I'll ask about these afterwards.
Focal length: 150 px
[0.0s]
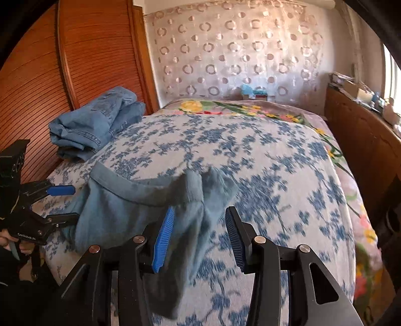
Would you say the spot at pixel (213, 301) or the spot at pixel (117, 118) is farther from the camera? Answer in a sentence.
The spot at pixel (117, 118) is the more distant one.
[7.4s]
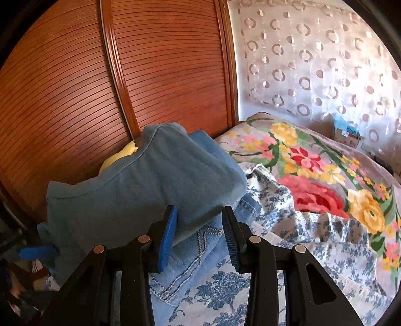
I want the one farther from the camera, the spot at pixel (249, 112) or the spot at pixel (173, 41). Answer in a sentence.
My answer is the spot at pixel (249, 112).
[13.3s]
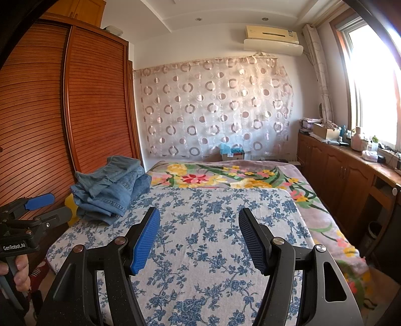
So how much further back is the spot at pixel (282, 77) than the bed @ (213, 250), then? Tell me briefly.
144.4 cm behind.
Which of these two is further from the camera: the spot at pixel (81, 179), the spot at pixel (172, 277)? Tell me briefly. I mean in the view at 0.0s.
The spot at pixel (81, 179).
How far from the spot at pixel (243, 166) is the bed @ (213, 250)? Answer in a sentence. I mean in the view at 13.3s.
The distance is about 126.7 cm.
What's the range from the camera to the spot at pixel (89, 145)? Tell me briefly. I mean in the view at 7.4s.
About 55.9 cm.
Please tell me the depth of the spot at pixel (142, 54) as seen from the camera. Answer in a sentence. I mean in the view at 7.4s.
I'd say 52.1 cm.
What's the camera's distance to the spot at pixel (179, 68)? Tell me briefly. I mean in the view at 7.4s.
Approximately 68.5 cm.
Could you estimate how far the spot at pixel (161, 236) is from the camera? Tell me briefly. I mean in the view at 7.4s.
Somewhere near 8.1 cm.
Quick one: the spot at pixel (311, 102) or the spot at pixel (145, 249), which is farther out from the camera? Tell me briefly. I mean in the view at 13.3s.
Farther: the spot at pixel (311, 102)
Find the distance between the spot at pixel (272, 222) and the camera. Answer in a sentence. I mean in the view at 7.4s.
It's about 49.0 cm away.
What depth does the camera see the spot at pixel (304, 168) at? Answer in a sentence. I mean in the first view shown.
It's 24.3 cm away.
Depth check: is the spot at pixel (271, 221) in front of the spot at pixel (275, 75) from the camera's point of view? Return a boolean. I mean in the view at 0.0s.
true
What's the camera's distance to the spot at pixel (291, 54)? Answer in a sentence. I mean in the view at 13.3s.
It's about 154.3 cm away.
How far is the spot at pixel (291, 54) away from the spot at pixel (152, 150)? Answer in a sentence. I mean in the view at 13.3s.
I'd say 277.4 cm.
